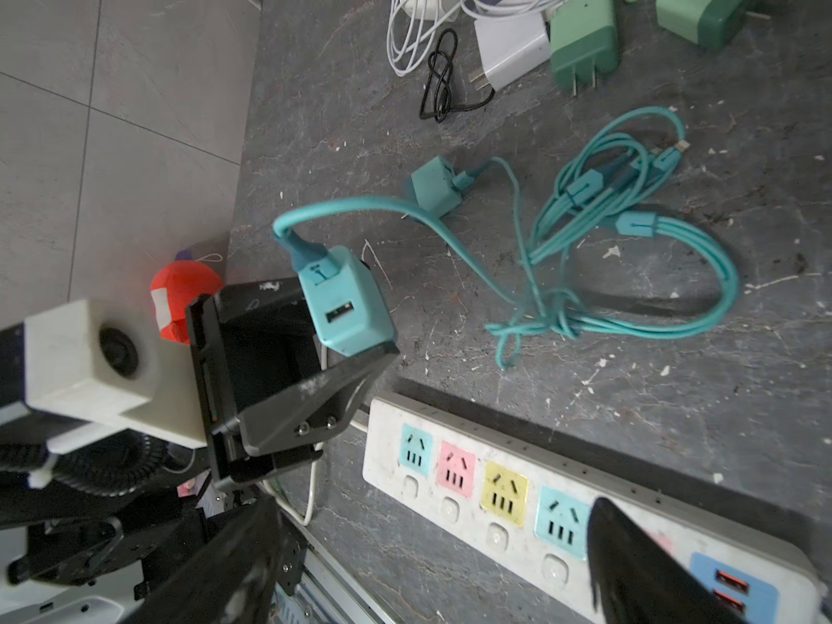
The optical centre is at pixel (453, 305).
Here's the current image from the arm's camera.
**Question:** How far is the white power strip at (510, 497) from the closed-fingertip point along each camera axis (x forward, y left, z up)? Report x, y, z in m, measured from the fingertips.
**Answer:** (0.154, -0.053, -0.073)

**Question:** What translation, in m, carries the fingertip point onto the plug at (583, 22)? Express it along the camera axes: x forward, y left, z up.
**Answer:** (0.142, -0.100, 0.234)

